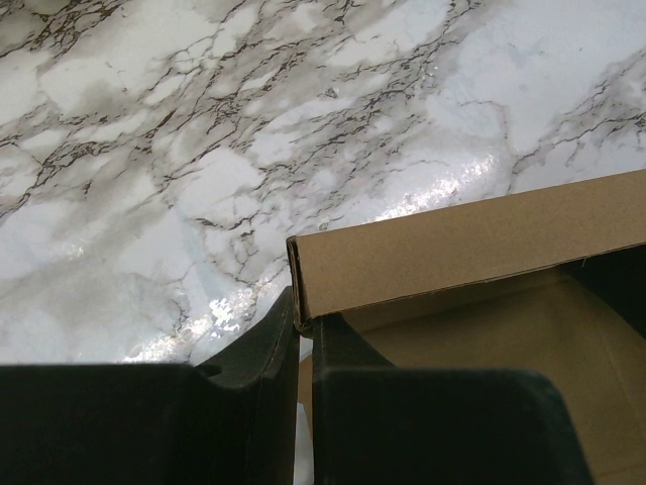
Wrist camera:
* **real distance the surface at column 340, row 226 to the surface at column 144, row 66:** 13.4 centimeters
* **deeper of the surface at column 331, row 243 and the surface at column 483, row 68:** the surface at column 483, row 68
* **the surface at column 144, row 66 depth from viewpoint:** 20.6 centimeters
